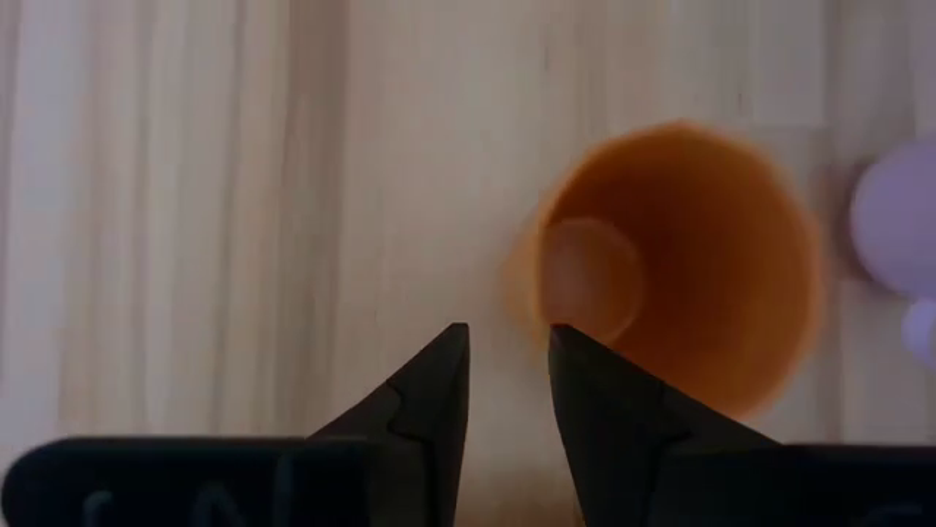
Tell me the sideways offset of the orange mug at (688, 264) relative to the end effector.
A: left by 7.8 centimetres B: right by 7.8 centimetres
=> B: right by 7.8 centimetres
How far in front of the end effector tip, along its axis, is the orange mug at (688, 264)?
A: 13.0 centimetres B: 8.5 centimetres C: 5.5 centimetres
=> B: 8.5 centimetres
